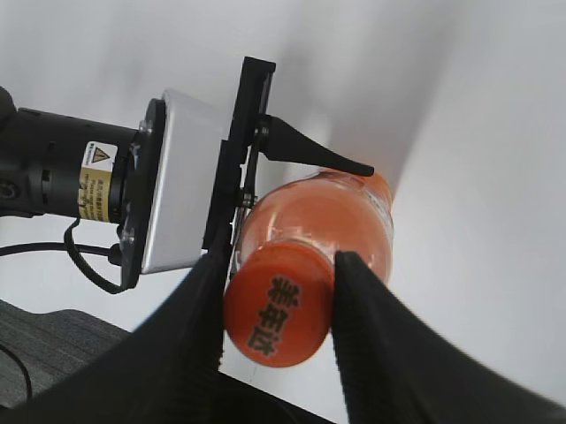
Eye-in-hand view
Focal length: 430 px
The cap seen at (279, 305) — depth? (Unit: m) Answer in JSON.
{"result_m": 0.110}
